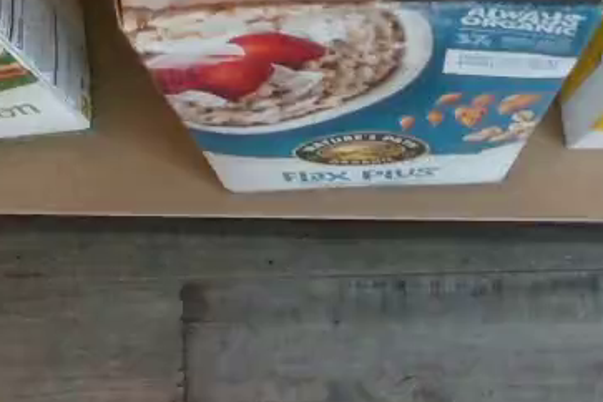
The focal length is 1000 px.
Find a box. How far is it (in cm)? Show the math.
Location: (349, 20)
Opposite edges: (123, 23), (597, 23)
Size in the image = 597 − 123 = 474 px
True size ≈ 12.0 cm
Depth = focal length × true size / size in the image = 1000 × 12.0 / 474 = 25.3 cm
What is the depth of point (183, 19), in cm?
25.3
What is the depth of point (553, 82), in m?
0.30
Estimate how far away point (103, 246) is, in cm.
53.1
